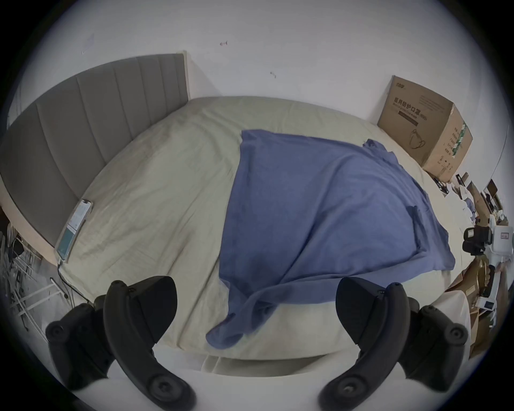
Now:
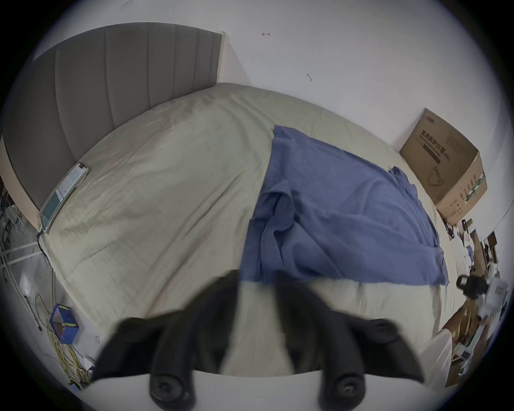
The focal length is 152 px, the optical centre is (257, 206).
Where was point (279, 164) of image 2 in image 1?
[247, 164]
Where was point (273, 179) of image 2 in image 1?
[242, 177]
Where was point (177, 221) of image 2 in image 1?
[172, 225]
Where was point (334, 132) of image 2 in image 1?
[302, 122]
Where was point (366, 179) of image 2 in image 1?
[334, 158]
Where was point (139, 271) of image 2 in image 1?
[149, 267]
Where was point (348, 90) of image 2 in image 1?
[313, 77]
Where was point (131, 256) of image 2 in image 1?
[142, 258]
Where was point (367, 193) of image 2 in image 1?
[335, 170]
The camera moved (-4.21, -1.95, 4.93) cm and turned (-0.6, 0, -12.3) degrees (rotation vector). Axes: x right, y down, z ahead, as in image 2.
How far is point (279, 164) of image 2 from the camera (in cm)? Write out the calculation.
Same point in image 1: (247, 164)
Lens distortion: small
With the camera's turn undone = (247, 164) rotated by (0.6, 0, 12.3) degrees = (256, 161)
Shift in x = 256 - 279 = -23 px
Pixels from centre = 256 - 257 = -1 px
Depth = (focal length * move right - pixels from centre * move ahead) / shift = (152 * (-4.21) - (-1) * 4.93) / (-23) = (-639.92 - (-4.93)) / (-23) = -634.99 / (-23) = 27.6 cm
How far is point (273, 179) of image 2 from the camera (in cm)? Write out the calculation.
Same point in image 1: (242, 177)
Lens distortion: small
With the camera's turn undone = (242, 177) rotated by (0.6, 0, 12.3) degrees = (249, 173)
Shift in x = 249 - 273 = -24 px
Pixels from centre = 249 - 257 = -8 px
Depth = (focal length * move right - pixels from centre * move ahead) / shift = (152 * (-4.21) - (-8) * 4.93) / (-24) = (-639.92 - (-39.44)) / (-24) = -600.48 / (-24) = 25.0 cm
